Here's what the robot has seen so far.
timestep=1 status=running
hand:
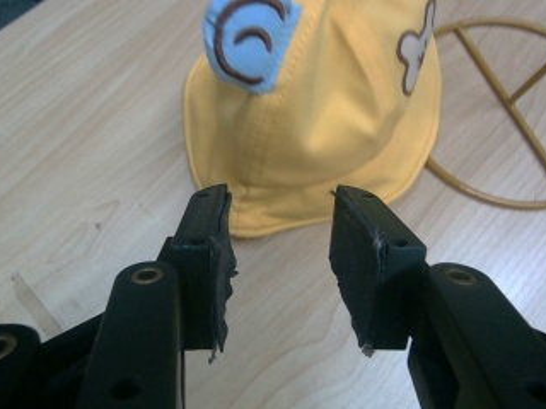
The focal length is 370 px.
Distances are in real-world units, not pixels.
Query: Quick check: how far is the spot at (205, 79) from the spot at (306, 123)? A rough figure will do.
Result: It's about 0.12 m.
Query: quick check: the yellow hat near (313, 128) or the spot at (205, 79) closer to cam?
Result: The yellow hat near (313, 128) is closest.
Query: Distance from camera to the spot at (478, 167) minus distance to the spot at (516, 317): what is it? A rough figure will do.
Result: Estimated 0.20 m.
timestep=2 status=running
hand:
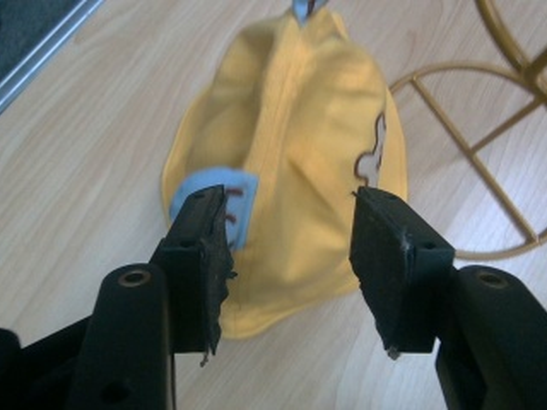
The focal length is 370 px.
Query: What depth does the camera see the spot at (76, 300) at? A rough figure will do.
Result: It's 0.27 m away.
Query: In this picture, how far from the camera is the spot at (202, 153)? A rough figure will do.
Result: 0.20 m or so.
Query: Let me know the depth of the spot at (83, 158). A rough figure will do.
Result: The spot at (83, 158) sits about 0.30 m away.
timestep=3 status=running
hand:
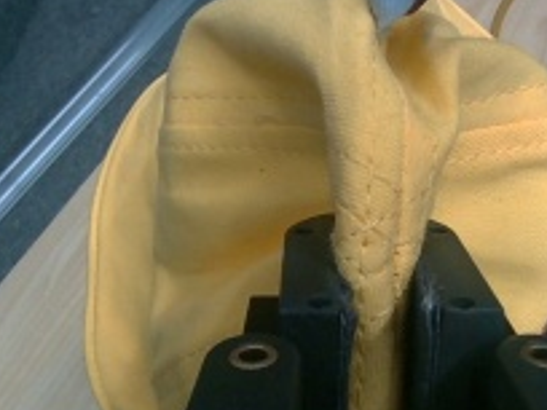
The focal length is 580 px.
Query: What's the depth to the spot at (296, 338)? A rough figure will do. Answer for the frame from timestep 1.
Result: Maybe 0.23 m.
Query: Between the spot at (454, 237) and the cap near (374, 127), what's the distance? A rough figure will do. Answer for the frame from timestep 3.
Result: approx 0.03 m
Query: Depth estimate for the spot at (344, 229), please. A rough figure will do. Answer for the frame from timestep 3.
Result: Its depth is about 0.09 m.
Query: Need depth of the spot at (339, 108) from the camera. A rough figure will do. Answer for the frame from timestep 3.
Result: 0.09 m, roughly.
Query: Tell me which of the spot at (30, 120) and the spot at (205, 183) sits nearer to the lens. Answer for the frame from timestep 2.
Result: The spot at (205, 183), by the look of it.
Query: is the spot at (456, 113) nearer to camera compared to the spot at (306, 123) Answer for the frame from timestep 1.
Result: Nope
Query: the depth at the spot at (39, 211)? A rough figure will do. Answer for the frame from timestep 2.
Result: About 0.29 m from the camera.
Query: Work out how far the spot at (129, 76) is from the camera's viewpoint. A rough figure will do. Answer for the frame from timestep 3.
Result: It's about 1.41 m away.
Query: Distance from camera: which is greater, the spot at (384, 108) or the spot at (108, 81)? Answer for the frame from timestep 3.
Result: The spot at (108, 81), it's more distant.
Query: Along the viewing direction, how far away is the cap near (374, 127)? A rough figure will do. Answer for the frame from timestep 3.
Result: The depth is 0.09 m.
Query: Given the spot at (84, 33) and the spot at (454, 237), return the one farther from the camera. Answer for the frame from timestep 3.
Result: The spot at (84, 33) is more distant.
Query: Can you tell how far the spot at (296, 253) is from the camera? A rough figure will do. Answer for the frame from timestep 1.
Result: Somewhere near 0.25 m.
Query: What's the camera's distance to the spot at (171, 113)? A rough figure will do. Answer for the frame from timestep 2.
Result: Its depth is about 0.31 m.
